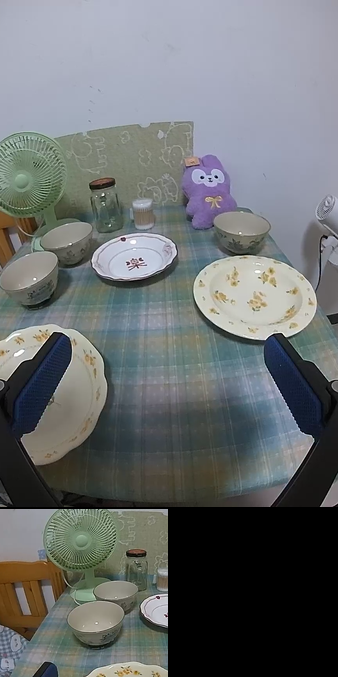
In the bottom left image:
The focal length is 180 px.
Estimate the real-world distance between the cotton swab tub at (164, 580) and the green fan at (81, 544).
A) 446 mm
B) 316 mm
B) 316 mm
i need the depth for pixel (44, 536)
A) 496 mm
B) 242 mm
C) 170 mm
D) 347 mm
A) 496 mm
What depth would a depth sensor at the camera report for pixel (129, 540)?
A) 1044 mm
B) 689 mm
B) 689 mm
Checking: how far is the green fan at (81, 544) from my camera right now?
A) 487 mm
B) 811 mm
A) 487 mm
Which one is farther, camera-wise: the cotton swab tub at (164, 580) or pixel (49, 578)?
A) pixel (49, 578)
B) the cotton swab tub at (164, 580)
A) pixel (49, 578)
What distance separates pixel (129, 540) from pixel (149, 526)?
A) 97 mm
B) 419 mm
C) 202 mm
A) 97 mm
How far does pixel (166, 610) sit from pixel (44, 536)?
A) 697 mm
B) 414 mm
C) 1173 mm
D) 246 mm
B) 414 mm
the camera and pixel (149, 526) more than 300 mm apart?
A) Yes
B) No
A) Yes
